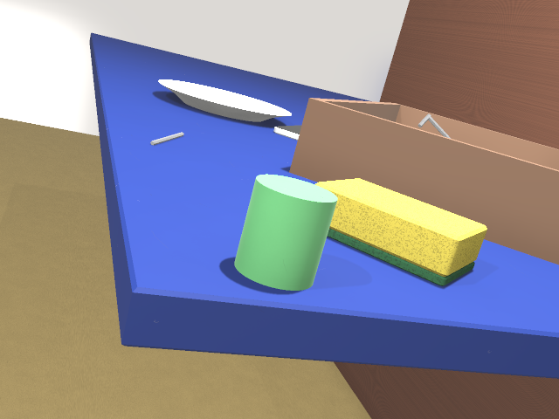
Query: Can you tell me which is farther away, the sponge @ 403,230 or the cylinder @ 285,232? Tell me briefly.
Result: The sponge is deeper.
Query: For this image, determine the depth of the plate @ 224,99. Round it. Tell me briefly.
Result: 39 in, roughly.
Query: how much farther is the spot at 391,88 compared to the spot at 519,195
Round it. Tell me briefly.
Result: 65 in more distance.
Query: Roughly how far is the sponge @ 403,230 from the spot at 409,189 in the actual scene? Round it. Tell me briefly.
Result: It's about 7 in.
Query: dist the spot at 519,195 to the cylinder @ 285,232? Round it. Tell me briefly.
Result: I'd say 12 in.
